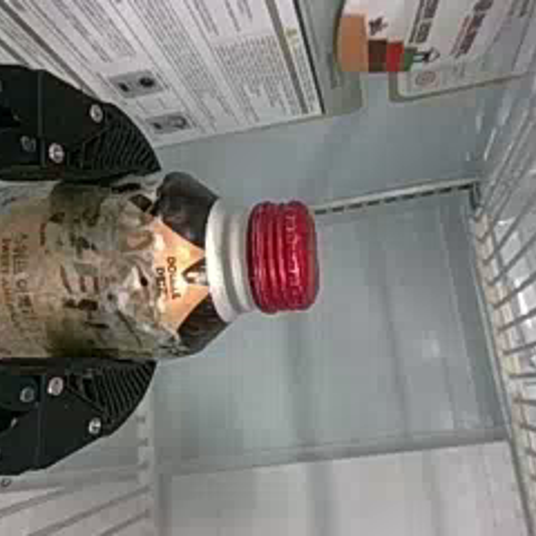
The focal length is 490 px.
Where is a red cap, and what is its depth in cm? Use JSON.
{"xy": [280, 233], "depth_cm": 13.6}
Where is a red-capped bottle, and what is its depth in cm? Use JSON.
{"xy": [63, 271], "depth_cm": 13.9}
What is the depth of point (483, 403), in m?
0.370
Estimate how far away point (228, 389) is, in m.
0.400
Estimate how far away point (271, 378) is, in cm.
39.7
